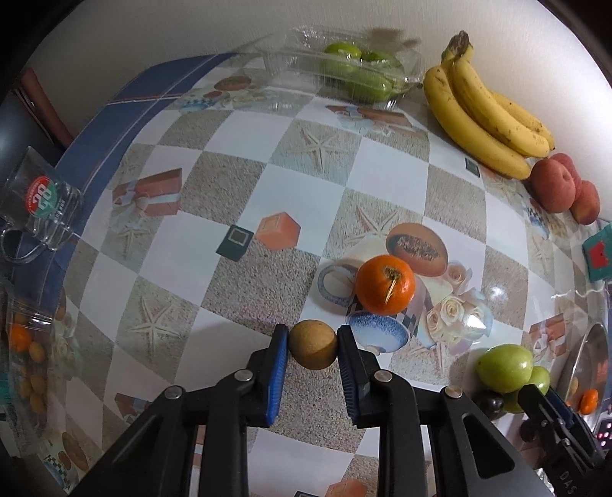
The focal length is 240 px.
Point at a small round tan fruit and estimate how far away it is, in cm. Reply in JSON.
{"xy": [313, 345], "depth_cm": 10.7}
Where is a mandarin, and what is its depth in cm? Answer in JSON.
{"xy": [385, 285], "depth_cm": 12.5}
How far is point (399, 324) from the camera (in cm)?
14.9
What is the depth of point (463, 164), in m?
0.189
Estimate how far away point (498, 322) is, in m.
0.148
